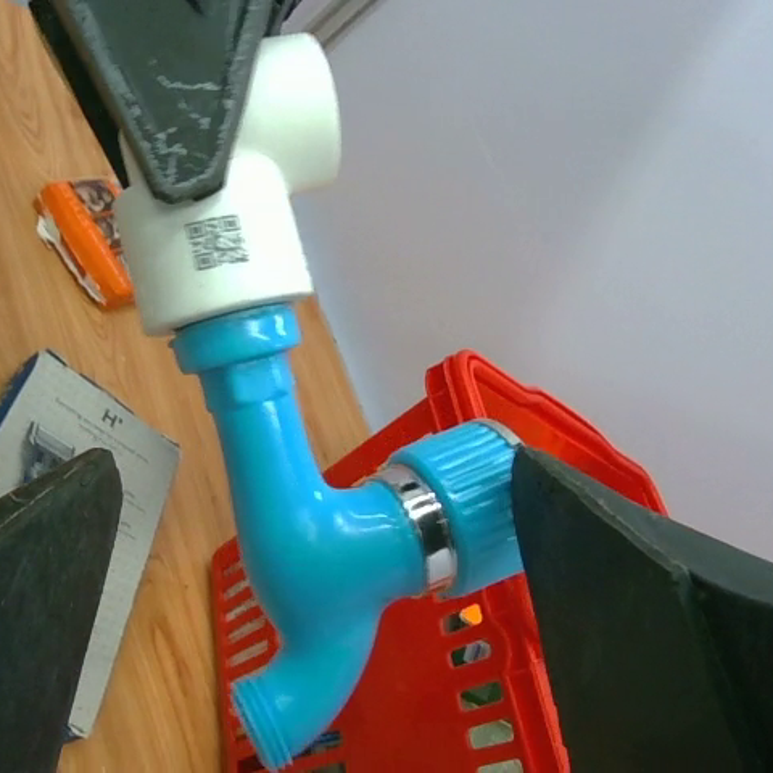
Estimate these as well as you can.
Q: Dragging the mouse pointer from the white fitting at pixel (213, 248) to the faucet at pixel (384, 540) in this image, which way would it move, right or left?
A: right
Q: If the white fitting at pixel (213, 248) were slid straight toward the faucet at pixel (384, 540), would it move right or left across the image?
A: right
